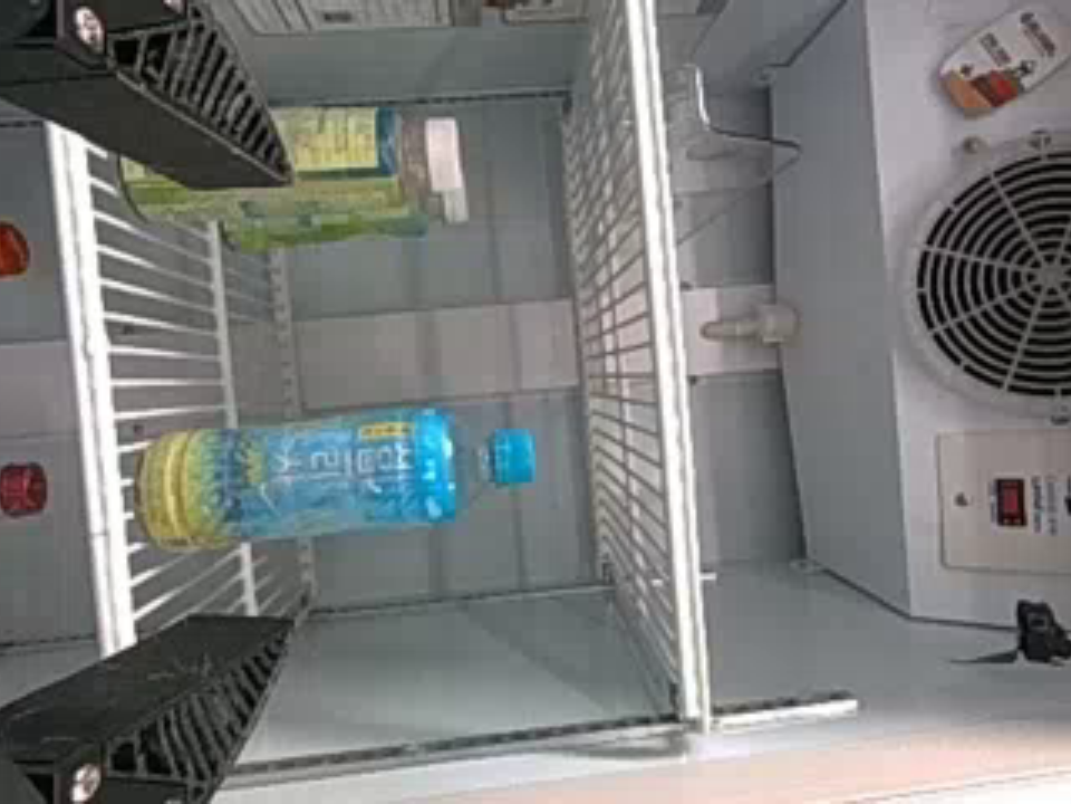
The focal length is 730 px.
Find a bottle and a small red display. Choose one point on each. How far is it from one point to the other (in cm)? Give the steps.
Bottle: at (379, 470), depth ≈ 38.0 cm
Small red display: at (1009, 490), depth ≈ 49.0 cm
Offset across the image ≈ 40.0 cm
Depth offset = 49.0 - 38.0 = 11.0 cm
Straight-line distance = sqrt(offset across the image^2 + depth offset^2) = sqrt(40.0^2 + 11.0^2) = 41.5 cm
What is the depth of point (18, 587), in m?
0.681
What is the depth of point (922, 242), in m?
0.495
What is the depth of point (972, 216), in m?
0.479
